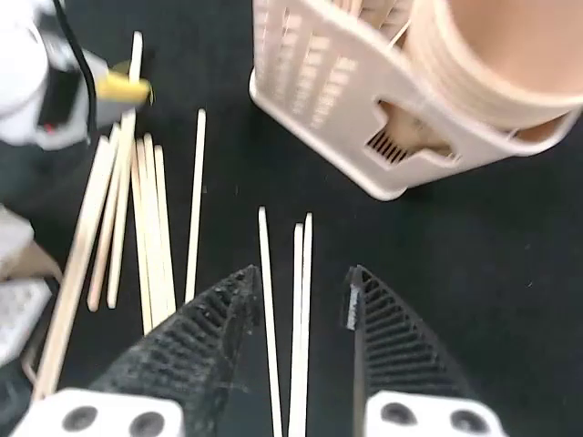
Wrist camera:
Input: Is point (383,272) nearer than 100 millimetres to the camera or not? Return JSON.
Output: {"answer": false}
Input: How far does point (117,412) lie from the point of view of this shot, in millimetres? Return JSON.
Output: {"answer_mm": 72}
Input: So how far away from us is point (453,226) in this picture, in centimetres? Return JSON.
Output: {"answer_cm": 31.6}
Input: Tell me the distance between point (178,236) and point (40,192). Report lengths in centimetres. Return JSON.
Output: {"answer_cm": 9.9}
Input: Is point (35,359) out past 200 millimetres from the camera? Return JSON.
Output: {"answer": true}
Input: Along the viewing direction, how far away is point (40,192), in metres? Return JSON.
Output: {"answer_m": 0.289}
